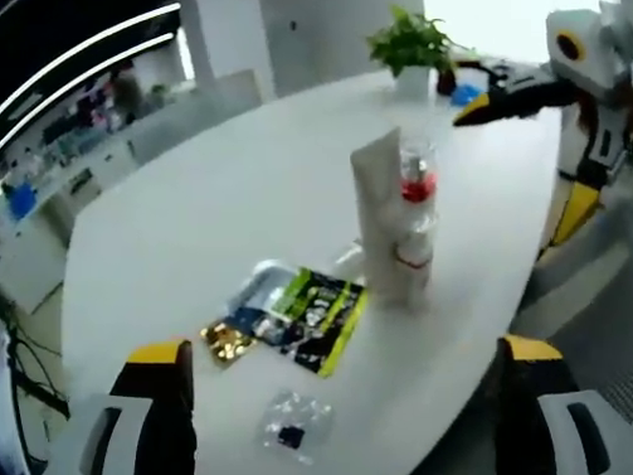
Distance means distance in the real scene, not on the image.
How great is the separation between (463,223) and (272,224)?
0.299 metres

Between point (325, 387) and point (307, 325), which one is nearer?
point (325, 387)

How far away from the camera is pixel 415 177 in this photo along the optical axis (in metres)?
0.216

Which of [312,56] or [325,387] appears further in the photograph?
[312,56]

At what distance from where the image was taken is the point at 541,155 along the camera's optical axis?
0.455 meters

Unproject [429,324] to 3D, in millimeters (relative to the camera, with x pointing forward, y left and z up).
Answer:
(256, -119, -94)

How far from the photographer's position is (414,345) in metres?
0.243

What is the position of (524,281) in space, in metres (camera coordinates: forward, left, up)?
(0.256, -0.256, -0.058)

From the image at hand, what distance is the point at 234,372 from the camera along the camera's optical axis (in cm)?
25.6

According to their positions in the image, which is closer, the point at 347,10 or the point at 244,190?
the point at 244,190

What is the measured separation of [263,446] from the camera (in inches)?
7.53

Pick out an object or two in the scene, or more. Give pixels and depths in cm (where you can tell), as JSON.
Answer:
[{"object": "round white table", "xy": [222, 209], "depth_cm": 49.7}, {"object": "potted plant", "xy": [410, 42], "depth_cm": 74.4}, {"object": "small clear-capped bottle", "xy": [413, 256]}, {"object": "small clear packet", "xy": [291, 432]}, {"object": "tall white tube", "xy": [379, 214], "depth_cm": 19.8}]

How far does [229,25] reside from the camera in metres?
1.873

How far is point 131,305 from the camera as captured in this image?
34.8cm

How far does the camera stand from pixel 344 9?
75.08 inches

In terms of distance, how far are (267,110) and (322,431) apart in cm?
111.7

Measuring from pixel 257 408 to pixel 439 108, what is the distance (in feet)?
3.029

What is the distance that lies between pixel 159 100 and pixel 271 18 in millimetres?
1762
